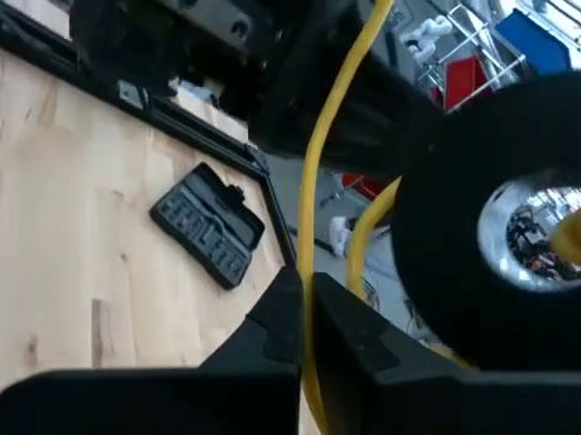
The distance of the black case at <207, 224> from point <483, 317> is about 49.1 centimetres.
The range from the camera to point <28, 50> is 47.9 centimetres.
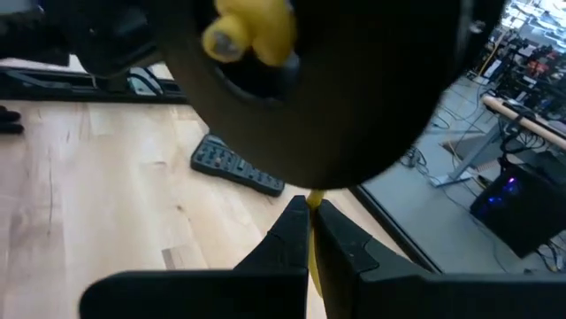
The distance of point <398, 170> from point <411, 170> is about 16.4 centimetres.
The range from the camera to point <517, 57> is 391.8 centimetres.
